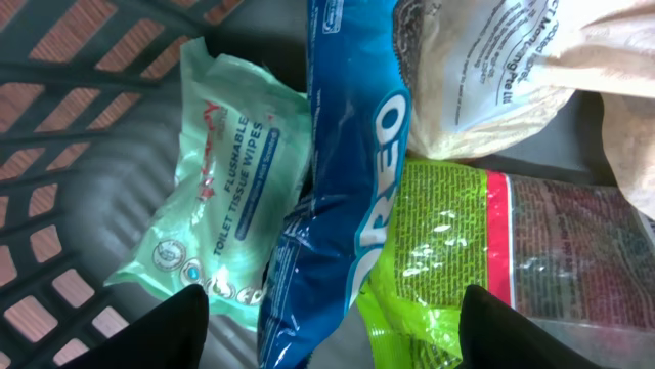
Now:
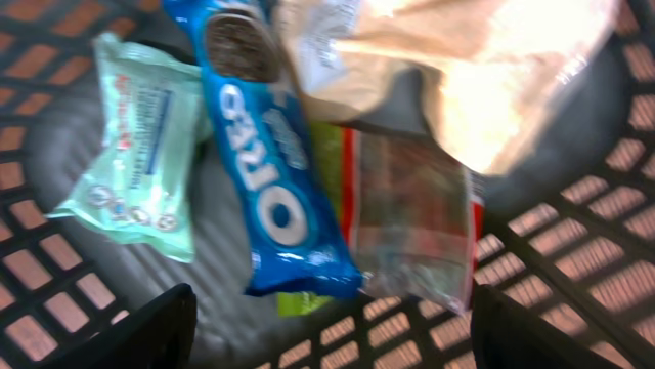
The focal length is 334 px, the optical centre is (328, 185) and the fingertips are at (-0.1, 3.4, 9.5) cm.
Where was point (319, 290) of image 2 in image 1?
out of view
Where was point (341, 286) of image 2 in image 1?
out of view
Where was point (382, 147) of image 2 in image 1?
[538, 194]
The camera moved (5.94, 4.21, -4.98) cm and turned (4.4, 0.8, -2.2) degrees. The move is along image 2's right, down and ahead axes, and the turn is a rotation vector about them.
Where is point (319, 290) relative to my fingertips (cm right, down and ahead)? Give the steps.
Same point in image 1: out of view, so can't triangulate
Estimated depth ≈ 17.0 cm
Right of the camera = (x - centre x) · depth / focal length = (319 - 328) · 17.0 / 334 = -0.5 cm
Down from the camera = (y - centre y) · depth / focal length = (290 - 185) · 17.0 / 334 = 5.3 cm
Offset = (right, down, depth) - fingertips = (-0.5, 5.3, 17.0) - (-0.1, 3.4, 9.5) = (-0.4, 1.9, 7.5) cm
Between the fingers? no
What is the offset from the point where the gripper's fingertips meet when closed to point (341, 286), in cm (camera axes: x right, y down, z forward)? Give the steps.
Same point in image 1: out of view, so can't triangulate
Estimated depth ≈ 16.9 cm
Right of the camera = (x - centre x) · depth / focal length = (341 - 328) · 16.9 / 334 = 0.7 cm
Down from the camera = (y - centre y) · depth / focal length = (286 - 185) · 16.9 / 334 = 5.1 cm
Offset = (right, down, depth) - fingertips = (0.7, 5.1, 16.9) - (-0.1, 3.4, 9.5) = (0.8, 1.7, 7.4) cm
Between the fingers? no
